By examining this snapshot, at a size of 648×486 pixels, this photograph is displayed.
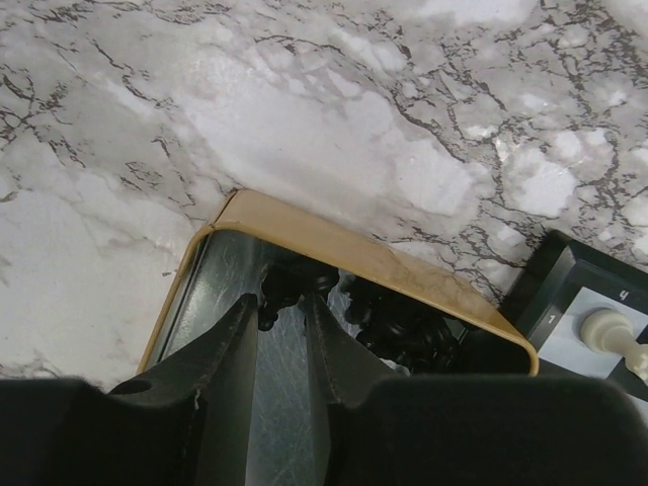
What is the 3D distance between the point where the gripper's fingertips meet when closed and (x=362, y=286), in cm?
3.5

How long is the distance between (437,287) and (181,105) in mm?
111

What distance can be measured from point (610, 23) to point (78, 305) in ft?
0.743

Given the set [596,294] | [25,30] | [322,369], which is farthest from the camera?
[596,294]

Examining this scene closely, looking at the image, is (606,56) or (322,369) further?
(606,56)

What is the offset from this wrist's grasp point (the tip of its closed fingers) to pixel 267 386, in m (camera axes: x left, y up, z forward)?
(0.010, -0.042, 0.041)

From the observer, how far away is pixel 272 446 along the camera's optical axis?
0.199 meters

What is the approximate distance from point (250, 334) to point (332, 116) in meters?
0.083

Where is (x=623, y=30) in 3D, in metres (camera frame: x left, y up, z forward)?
(-0.105, 0.074, 0.158)

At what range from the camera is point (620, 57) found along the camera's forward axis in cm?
16.1

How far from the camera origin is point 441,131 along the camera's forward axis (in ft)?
0.540

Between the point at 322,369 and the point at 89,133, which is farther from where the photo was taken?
the point at 89,133

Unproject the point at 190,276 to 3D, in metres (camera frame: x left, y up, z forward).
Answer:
(0.053, -0.013, 0.171)

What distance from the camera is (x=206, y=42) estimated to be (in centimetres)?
15.0

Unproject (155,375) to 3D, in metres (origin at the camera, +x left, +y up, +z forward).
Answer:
(0.031, -0.024, 0.078)

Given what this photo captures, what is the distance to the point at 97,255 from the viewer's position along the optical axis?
0.558 feet

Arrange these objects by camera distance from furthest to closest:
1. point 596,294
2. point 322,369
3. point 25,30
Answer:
point 596,294, point 25,30, point 322,369

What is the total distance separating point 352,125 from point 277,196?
1.52 inches

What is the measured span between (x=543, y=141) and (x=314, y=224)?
9.2 centimetres

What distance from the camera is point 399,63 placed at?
6.16 inches

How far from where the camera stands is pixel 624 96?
0.165m

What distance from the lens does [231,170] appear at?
16.4cm

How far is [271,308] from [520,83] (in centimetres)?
12.1

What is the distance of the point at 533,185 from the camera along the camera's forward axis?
0.567 feet

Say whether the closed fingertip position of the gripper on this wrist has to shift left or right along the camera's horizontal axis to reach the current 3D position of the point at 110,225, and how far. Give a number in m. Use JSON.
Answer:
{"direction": "left", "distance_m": 0.069}

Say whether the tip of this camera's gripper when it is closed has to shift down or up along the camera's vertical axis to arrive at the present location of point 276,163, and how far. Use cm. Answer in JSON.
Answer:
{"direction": "up", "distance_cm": 5.0}

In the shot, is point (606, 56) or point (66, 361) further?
point (66, 361)
